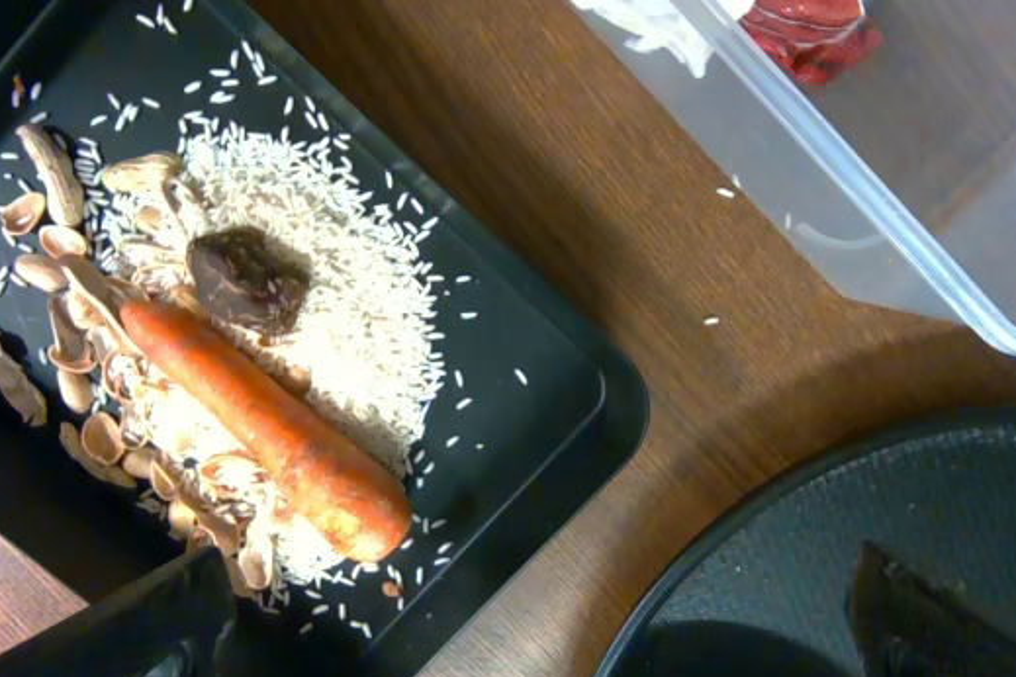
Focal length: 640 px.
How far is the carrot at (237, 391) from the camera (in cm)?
23.2
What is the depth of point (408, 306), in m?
0.243
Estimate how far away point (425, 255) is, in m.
0.242
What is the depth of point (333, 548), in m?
0.228
